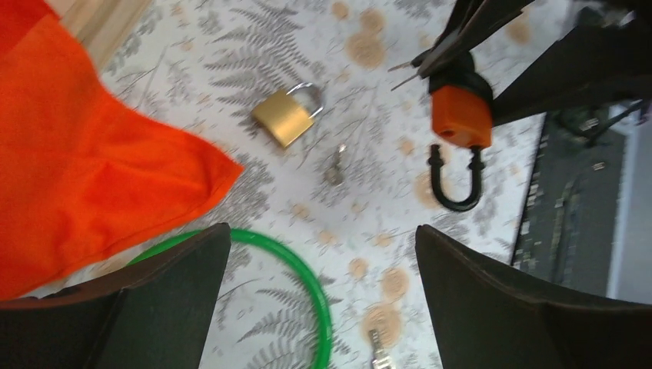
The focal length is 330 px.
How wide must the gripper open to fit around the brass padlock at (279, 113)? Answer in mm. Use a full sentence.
A grasp on the brass padlock at (279, 113) requires a jaw opening of about 46 millimetres.
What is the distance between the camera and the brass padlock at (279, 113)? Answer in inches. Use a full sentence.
The camera sees the brass padlock at (279, 113) at a depth of 12.3 inches.
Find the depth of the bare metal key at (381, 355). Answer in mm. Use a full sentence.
Along the camera's viewing axis, the bare metal key at (381, 355) is 302 millimetres out.
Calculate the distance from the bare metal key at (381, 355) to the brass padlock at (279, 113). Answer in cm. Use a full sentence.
In the real scene, the bare metal key at (381, 355) and the brass padlock at (279, 113) are separated by 24.4 centimetres, point to point.
